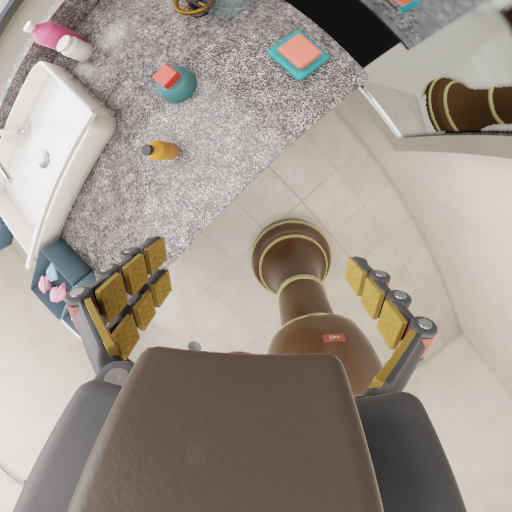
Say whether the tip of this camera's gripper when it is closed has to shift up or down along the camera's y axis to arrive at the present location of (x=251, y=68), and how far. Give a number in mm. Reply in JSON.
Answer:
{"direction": "up", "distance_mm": 522}

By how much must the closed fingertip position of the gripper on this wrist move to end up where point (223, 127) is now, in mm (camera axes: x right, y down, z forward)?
(-89, -359, 412)

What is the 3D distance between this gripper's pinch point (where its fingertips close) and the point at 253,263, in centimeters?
135.5

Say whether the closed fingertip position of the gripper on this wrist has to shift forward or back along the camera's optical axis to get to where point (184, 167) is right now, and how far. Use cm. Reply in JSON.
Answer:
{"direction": "forward", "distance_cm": 45.7}

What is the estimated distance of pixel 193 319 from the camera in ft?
6.257

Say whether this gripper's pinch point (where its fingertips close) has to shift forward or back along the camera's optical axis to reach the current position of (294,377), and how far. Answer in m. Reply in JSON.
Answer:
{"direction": "back", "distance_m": 0.141}

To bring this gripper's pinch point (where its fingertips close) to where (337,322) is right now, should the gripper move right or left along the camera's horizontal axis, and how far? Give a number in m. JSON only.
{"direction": "right", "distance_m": 0.242}

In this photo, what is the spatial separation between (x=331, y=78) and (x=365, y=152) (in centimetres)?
101.0

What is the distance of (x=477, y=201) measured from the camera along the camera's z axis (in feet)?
2.136

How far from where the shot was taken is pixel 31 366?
127.8 centimetres

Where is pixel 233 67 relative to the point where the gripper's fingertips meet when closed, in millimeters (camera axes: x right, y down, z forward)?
(-63, -528, 341)

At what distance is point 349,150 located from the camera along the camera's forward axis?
1.362 m

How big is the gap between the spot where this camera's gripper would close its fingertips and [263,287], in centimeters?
147.3

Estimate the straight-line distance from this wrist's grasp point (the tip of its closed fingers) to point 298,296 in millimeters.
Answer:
810

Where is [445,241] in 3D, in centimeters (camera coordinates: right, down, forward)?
(124.5, -9.5, 121.2)

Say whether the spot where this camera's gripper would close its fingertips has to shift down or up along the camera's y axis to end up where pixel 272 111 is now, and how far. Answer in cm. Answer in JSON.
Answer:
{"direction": "up", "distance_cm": 39.8}

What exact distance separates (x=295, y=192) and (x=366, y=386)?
126.2 cm

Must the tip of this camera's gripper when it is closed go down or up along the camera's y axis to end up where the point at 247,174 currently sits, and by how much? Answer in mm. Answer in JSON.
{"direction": "up", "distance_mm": 233}

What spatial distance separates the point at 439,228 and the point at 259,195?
1204 millimetres

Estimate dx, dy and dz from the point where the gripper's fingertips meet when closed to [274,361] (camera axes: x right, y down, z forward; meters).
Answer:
(0.002, 0.007, -0.138)
